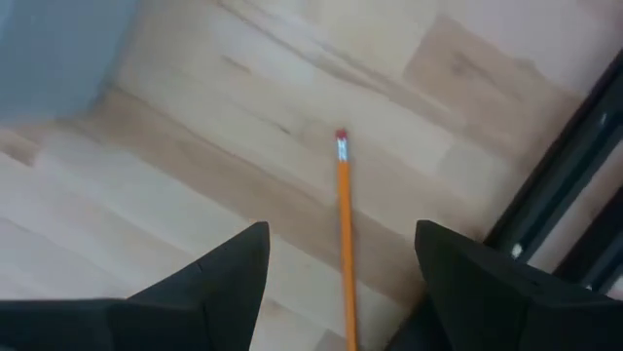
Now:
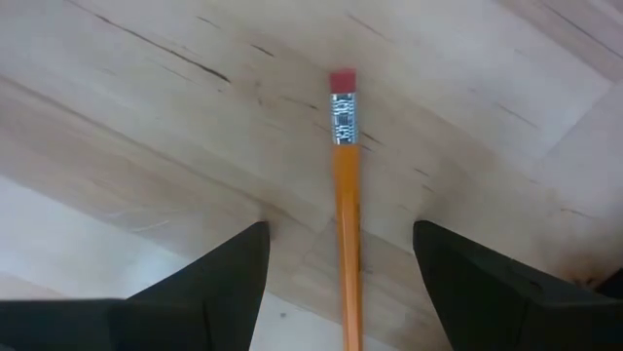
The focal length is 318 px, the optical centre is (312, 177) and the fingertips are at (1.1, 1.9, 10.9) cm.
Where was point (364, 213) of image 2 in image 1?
[354, 198]
